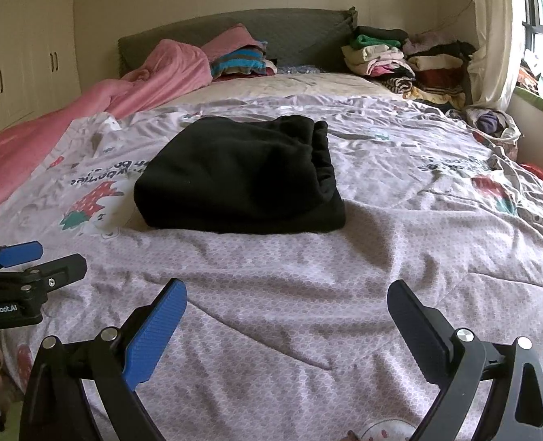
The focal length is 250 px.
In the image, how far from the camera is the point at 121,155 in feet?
1.386

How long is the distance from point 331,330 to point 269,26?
86.38 inches

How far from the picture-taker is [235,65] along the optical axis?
145.2 centimetres

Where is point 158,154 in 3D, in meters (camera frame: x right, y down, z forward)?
(-0.122, -0.070, 0.242)

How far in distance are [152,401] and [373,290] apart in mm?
171

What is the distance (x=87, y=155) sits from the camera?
1.639 feet

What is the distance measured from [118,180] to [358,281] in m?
0.372

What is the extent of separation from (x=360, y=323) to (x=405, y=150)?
1.058 feet

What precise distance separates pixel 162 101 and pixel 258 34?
117.4cm

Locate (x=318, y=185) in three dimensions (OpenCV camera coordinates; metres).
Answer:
(0.038, -0.029, 0.199)

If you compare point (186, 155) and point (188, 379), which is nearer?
point (188, 379)

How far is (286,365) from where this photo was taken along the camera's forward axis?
135mm

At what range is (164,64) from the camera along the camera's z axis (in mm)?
1108

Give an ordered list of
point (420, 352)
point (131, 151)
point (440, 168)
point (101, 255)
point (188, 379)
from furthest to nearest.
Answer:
point (131, 151) > point (440, 168) > point (101, 255) > point (188, 379) > point (420, 352)

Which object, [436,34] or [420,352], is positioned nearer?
[420,352]

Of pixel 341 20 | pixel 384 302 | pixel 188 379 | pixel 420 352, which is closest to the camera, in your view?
pixel 420 352

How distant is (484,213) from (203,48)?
201.7 cm

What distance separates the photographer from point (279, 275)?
0.176 metres

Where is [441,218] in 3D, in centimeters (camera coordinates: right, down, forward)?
(15.5, -0.1, 18.8)

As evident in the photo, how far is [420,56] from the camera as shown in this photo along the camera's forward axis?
4.018 feet

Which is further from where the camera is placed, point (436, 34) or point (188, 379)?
point (436, 34)

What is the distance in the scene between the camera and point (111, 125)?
63.8 cm

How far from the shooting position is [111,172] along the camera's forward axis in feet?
1.195
